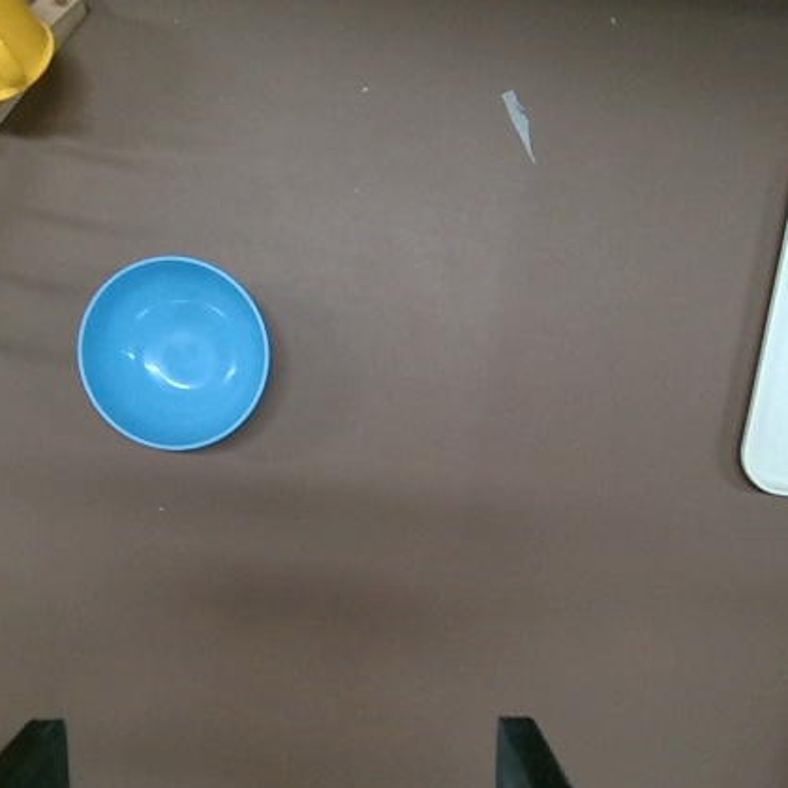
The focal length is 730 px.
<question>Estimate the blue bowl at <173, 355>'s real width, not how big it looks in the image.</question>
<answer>Something like 13.6 cm.</answer>
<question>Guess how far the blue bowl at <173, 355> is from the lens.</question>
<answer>Close to 54.4 cm.</answer>
